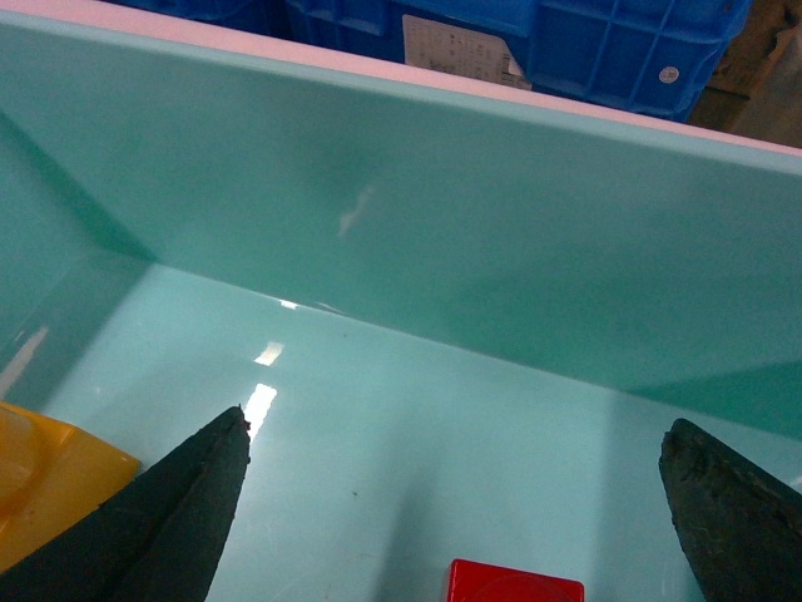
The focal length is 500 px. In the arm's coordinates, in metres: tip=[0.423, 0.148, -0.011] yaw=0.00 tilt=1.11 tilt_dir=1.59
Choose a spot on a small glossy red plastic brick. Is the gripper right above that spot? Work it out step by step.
Small glossy red plastic brick: pixel (474, 582)
Spot straight below the gripper: (441, 508)
Offset right in the picture ≈ 0.006 m
Offset up in the picture ≈ -0.025 m
Picture right, in the arm's axes = (cos(yaw), sin(yaw)) = (cos(0.00), sin(0.00)) = (1.000, 0.000)
Picture up, in the arm's axes = (-sin(yaw), cos(yaw)) = (0.000, 1.000)
Move = offset right · picture right + offset up · picture up = 0.006 · (1.000, 0.000) + (-0.025) · (0.000, 1.000) = (0.006, -0.025) m
New position = tip + move = (0.423, 0.148) + (0.006, -0.025) = (0.429, 0.123) m
Length of the move = √(0.006² + (-0.025)²) = 0.026 m
Lined up (within 0.02 m)? 0.026 ≥ 0.02, so no
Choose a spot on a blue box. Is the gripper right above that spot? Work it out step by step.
Blue box: pixel (644, 57)
Spot straight below the gripper: (441, 508)
Offset right in the picture ≈ 0.120 m
Offset up in the picture ≈ 0.245 m
Picture right, in the arm's axes = (cos(yaw), sin(yaw)) = (cos(0.00), sin(0.00)) = (1.000, 0.000)
Picture up, in the arm's axes = (-sin(yaw), cos(yaw)) = (0.000, 1.000)
Move = offset right · picture right + offset up · picture up = 0.120 · (1.000, 0.000) + 0.245 · (0.000, 1.000) = (0.120, 0.245) m
New position = tip + move = (0.423, 0.148) + (0.120, 0.245) = (0.543, 0.393) m
Length of the move = √(0.120² + 0.245²) = 0.273 m
Lined up (within 0.02 m)? 0.273 ≥ 0.02, so no
